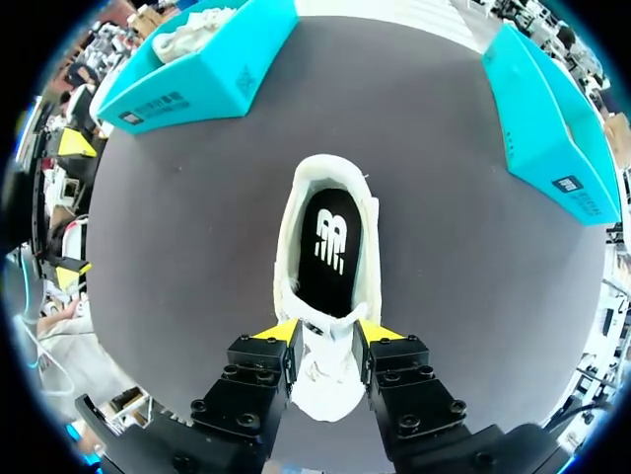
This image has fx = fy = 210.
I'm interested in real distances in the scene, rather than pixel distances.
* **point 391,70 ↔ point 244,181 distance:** 28.7 centimeters
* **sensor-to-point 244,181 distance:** 24.8 centimeters
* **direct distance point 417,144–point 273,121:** 19.7 centimeters
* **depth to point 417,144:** 23.2 centimeters
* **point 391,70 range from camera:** 23.5 centimeters
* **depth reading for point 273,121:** 24.6 centimeters
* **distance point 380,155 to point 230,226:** 21.1 centimeters
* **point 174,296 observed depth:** 25.6 centimeters
